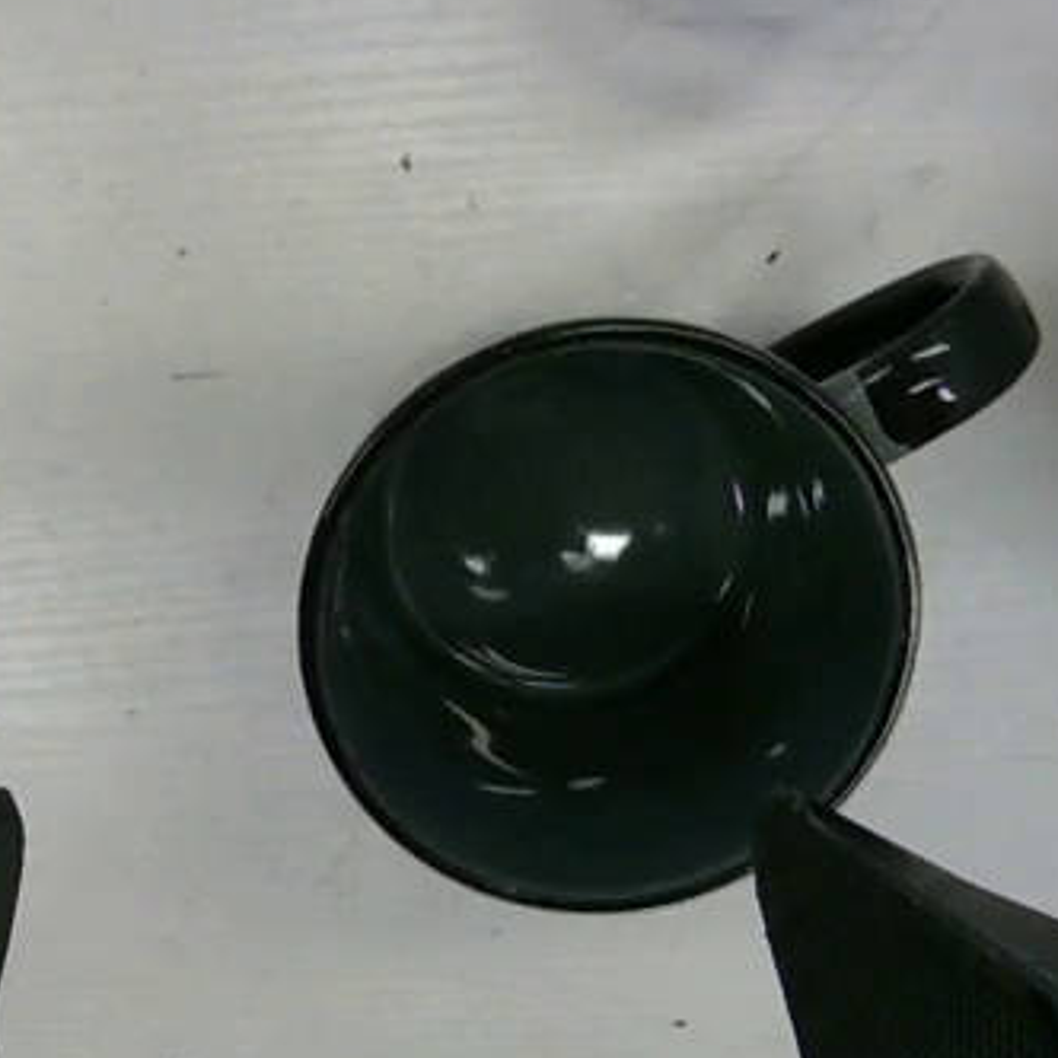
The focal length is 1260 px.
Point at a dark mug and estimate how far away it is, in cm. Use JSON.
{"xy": [607, 597], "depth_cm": 25.8}
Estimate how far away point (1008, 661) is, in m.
0.265
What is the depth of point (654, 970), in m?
0.291
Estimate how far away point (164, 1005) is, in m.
0.302
